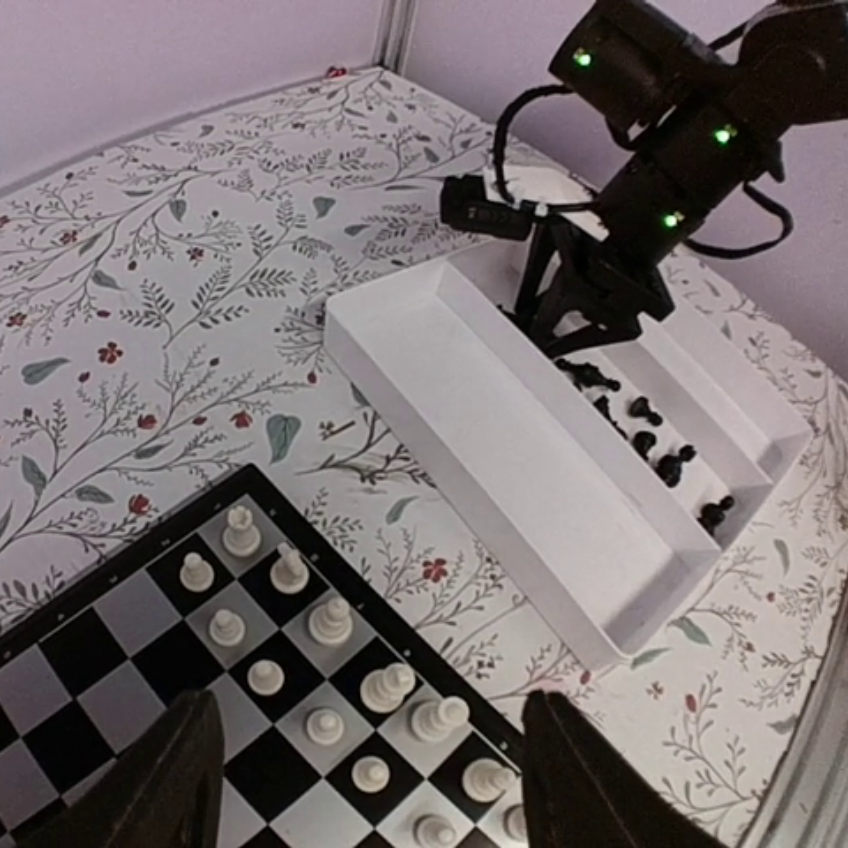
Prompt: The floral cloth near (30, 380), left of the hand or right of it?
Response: Left.

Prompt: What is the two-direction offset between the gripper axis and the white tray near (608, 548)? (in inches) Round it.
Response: 5 in to the right and 5 in down.

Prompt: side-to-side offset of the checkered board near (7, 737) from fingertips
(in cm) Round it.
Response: 16 cm to the left.

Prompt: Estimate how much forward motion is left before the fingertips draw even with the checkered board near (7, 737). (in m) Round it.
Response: 0.06 m.

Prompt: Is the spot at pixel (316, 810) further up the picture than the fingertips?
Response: No.

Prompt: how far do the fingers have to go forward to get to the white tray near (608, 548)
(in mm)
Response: 200 mm.

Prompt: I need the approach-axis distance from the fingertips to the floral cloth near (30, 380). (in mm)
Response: 248 mm.

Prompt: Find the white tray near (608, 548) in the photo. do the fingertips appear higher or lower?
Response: Lower.

